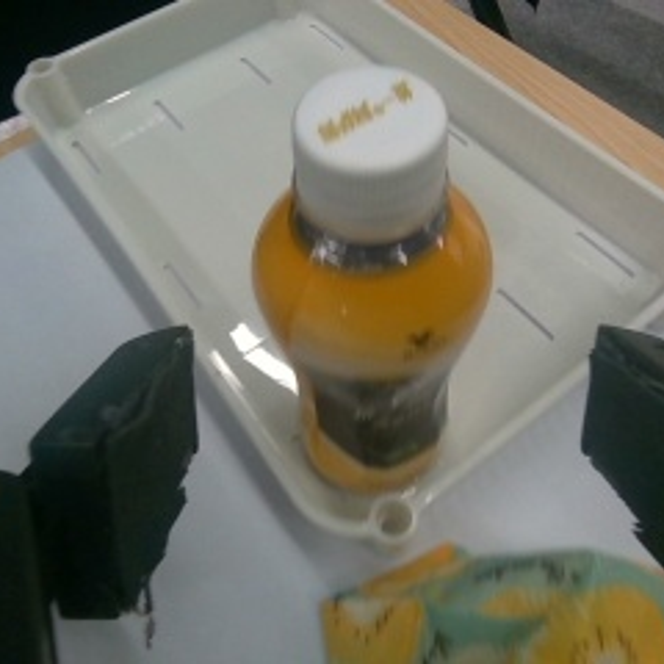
the shallow white plastic tray depth estimate: 37 cm
the white cap at (x=372, y=114) or the fruit-print cloth bag farther away: the fruit-print cloth bag
the white cap at (x=372, y=114) real width: 3 cm
the orange juice bottle at (x=372, y=261) distance from the shallow white plastic tray at (x=159, y=106): 29 cm
